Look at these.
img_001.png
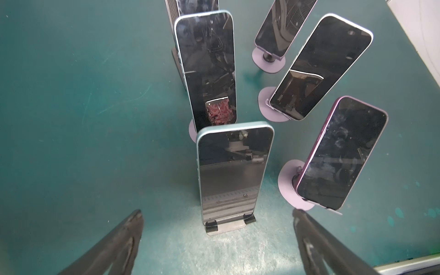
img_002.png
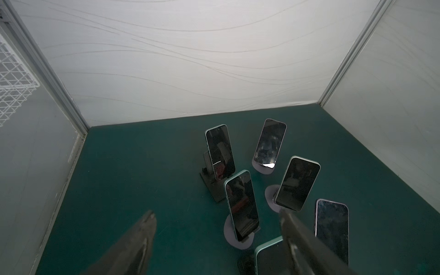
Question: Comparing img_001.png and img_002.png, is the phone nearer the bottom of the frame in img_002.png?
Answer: yes

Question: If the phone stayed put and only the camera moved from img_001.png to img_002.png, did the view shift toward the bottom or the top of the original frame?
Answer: the top

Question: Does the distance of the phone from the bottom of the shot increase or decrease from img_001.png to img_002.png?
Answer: decrease

